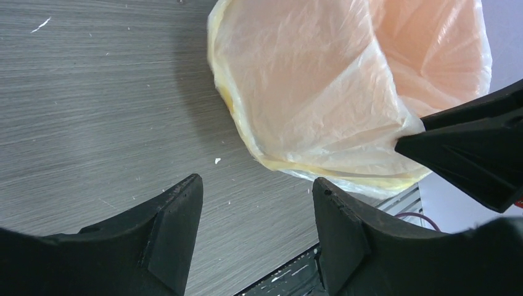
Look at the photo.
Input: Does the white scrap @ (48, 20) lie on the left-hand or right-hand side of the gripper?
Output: Looks like left.
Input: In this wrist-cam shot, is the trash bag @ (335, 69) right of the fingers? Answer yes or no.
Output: yes
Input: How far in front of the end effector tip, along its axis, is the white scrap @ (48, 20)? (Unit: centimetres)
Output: The white scrap @ (48, 20) is 19.7cm ahead.
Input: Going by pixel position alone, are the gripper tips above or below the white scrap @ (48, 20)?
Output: In the picture, the gripper tips are below the white scrap @ (48, 20).
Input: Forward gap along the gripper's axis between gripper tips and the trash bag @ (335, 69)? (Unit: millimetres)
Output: Something like 100mm.
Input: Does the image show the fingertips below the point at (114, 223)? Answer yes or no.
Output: No.
